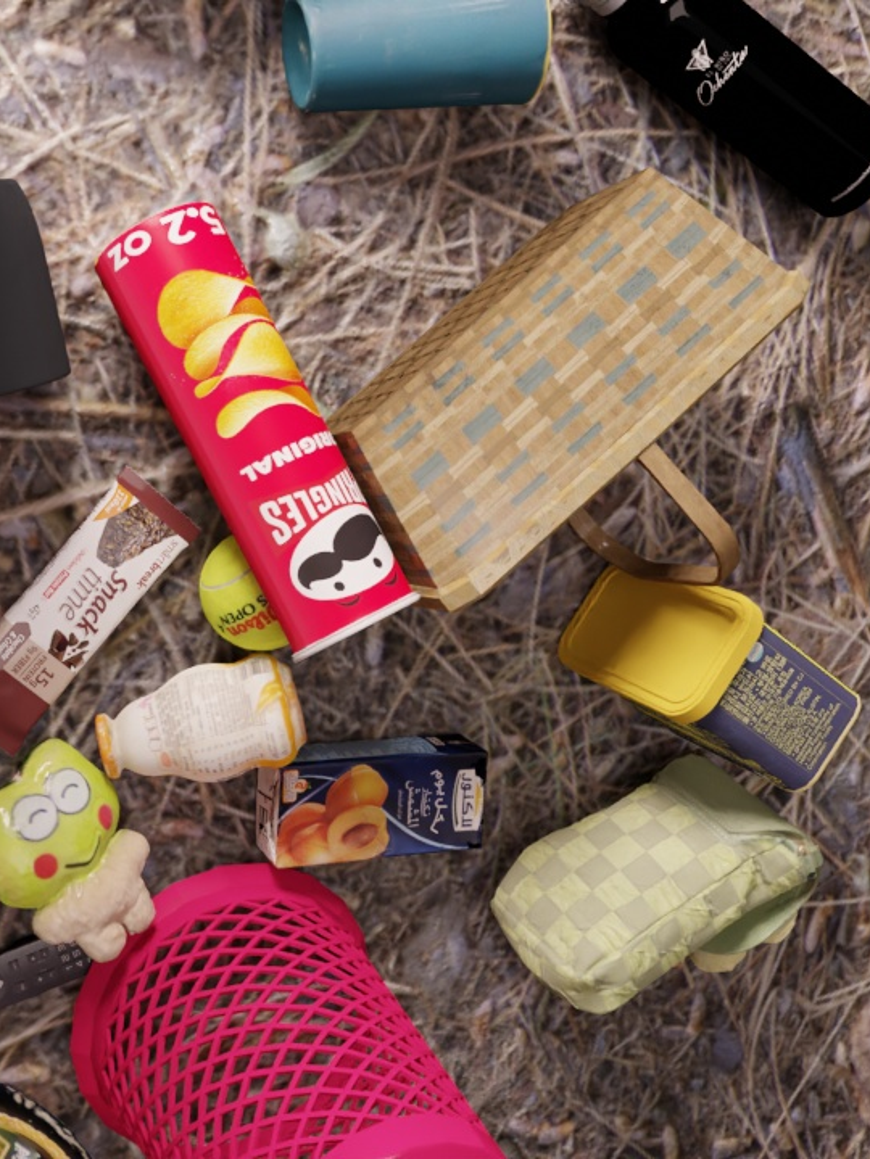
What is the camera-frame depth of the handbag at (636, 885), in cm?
88.9
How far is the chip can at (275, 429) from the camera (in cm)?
72.6
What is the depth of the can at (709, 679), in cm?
84.5
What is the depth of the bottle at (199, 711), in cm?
79.1
